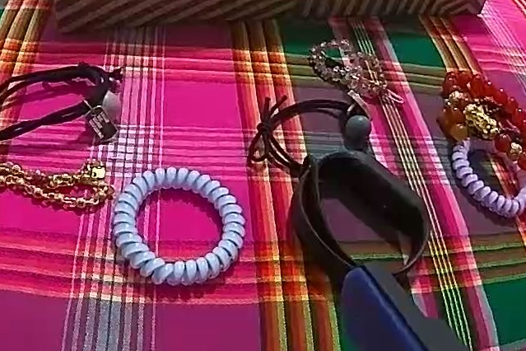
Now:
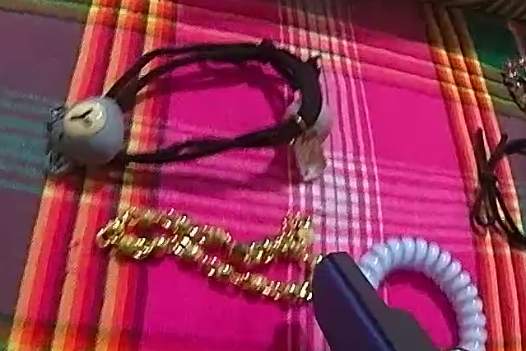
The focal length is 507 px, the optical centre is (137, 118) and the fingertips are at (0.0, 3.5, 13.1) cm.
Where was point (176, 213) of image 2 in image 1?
[14, 164]
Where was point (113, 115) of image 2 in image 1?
out of view
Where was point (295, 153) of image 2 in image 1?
[92, 125]
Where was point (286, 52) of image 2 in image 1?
[96, 69]
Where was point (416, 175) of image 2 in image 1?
[199, 133]
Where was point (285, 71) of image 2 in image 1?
[94, 80]
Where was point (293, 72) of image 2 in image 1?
[95, 79]
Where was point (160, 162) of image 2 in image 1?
[7, 139]
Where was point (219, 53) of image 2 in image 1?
[51, 75]
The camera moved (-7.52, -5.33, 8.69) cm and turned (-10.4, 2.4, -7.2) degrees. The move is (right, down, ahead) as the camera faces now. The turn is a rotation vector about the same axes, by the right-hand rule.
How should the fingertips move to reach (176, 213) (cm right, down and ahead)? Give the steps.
In image 1: (14, 164)
Lens distortion: small
Without the rotation = (14, 164) rotated by (10.4, -2.4, 7.2) degrees = (-8, 55)
Shift in x = -8 − 176 = -184 px
Pixels from centre = -8 − 137 = -145 px
Depth = (focal length × move right − pixels from centre × move ahead) / shift = (507 × (-7.52) − (-145) × 8.69) / (-184) = (-3812.64 − (-1260.05)) / (-184) = -2552.59 / (-184) = 13.9 cm
Right of the camera = (x − centre x) × depth / focal length = (176 − 137) × 13.9 / 507 = 1.1 cm
Down from the camera = (y − centre y) × depth / focal length = (213 − 118) × 13.9 / 507 = 2.6 cm
Offset = (right, down, depth) − fingertips = (1.1, 2.6, 13.9) − (0.0, 3.5, 13.1) = (1.1, -0.9, 0.8) cm
Between the fingers? maybe
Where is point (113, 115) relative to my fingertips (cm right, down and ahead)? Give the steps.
In image 1: out of view, so can't triangulate
Depth ≈ 13.7 cm
Right of the camera = (x − centre x) × depth / focal length = (113 − 137) × 13.7 / 507 = -0.6 cm
Down from the camera = (y − centre y) × depth / focal length = (115 − 118) × 13.7 / 507 = -0.1 cm
Offset = (right, down, depth) − fingertips = (-0.6, -0.1, 13.7) − (0.0, 3.5, 13.1) = (-0.6, -3.6, 0.6) cm
Between the fingers? no
